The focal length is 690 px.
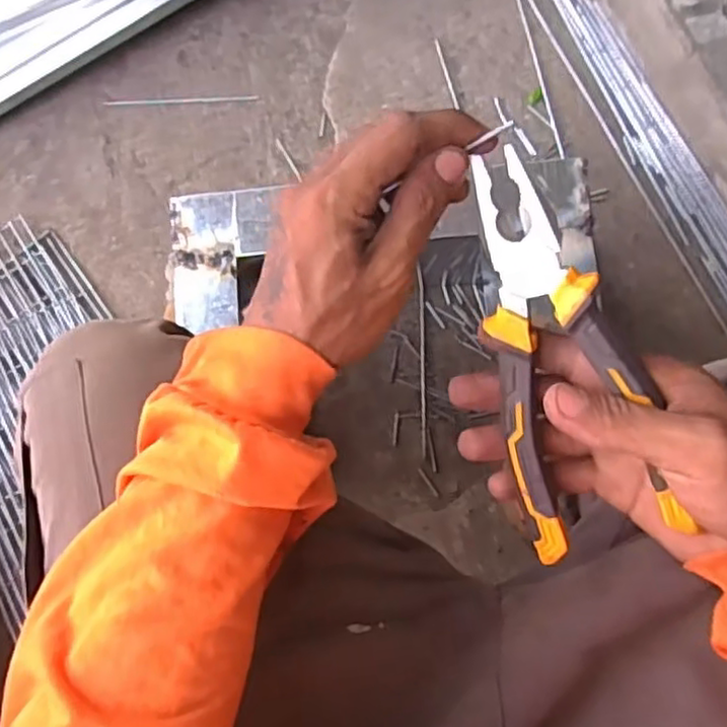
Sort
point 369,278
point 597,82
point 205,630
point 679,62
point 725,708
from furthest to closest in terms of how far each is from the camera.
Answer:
1. point 597,82
2. point 679,62
3. point 725,708
4. point 369,278
5. point 205,630

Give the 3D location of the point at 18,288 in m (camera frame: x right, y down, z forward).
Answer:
(-0.441, -0.096, 0.841)

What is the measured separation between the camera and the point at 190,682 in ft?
0.874

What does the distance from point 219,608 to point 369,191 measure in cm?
18.6

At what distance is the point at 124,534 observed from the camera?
289 mm

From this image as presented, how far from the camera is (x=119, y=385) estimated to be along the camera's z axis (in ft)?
1.076

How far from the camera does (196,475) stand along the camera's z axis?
279 millimetres

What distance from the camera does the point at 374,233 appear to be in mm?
309

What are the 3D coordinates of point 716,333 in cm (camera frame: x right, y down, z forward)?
(39.7, -3.6, 81.8)

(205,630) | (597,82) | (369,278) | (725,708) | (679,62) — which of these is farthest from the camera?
(597,82)

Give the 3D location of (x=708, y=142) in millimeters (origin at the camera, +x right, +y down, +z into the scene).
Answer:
(383, -249, 802)

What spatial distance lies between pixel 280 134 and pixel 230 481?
26.78 inches

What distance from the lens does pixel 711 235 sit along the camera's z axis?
2.716 ft

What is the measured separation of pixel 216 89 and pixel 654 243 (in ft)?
1.869

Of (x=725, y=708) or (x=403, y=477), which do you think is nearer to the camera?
(x=725, y=708)

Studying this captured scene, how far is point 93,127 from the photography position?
86.9cm

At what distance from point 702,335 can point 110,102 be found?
77.8cm

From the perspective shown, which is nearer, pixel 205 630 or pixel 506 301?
pixel 205 630

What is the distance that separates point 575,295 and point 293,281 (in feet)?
0.402

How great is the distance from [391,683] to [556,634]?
89 mm

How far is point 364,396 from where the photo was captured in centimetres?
82.4

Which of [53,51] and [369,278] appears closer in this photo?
[369,278]

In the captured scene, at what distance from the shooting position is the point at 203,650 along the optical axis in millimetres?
272
